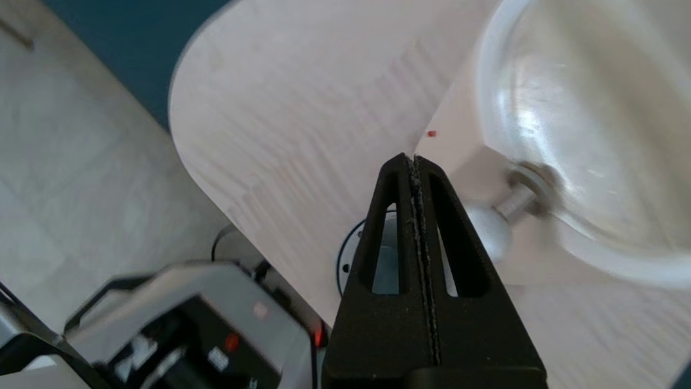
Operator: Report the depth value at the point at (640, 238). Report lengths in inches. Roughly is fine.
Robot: 8 inches
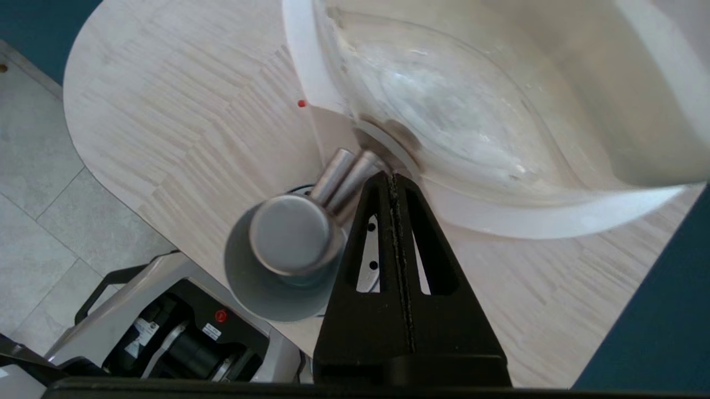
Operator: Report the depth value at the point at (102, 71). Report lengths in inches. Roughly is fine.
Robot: 15 inches
